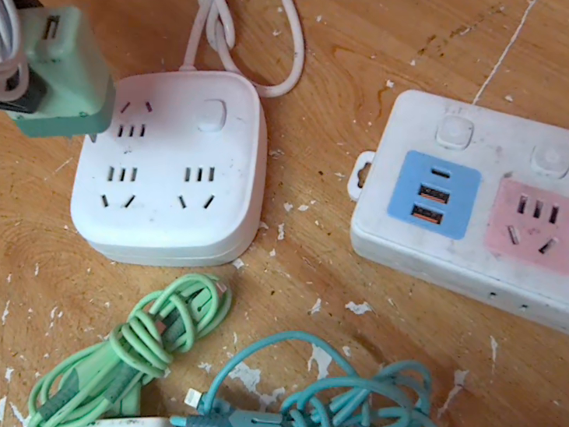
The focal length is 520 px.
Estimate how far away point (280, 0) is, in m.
0.342
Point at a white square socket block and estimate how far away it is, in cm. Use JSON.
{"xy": [169, 183], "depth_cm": 26.7}
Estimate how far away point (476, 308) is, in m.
0.244
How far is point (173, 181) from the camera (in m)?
0.267
